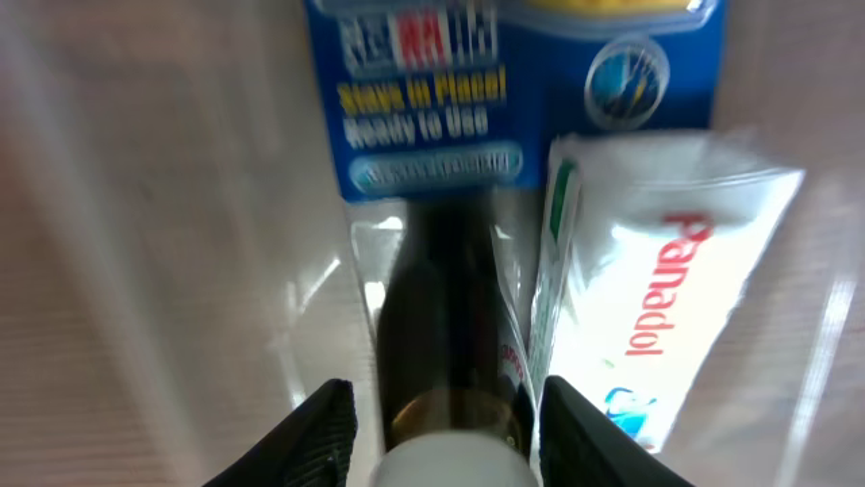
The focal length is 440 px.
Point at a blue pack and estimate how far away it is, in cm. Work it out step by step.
Pixel: (461, 80)
Endpoints: (322, 102), (711, 102)
Size in pixels = 711 - 322 = 389 px
Physical size ≈ 10.0 cm
Depth = focal length * physical size / size in pixels = 440 * 10.0 / 389 = 11.3 cm
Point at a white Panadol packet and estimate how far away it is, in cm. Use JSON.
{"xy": [668, 200], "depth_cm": 9.3}
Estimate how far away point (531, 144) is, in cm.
11.5
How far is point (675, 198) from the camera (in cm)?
9.3
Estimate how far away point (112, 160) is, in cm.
14.7
